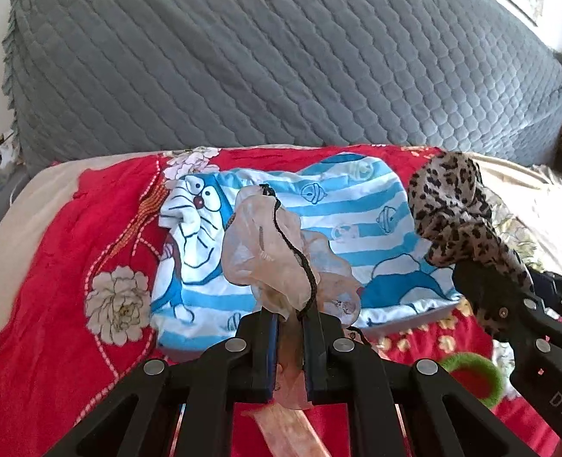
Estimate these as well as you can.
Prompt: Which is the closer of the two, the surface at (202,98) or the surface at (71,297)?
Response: surface at (71,297)

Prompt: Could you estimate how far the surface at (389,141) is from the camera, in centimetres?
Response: 61

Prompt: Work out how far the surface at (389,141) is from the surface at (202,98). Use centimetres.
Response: 45

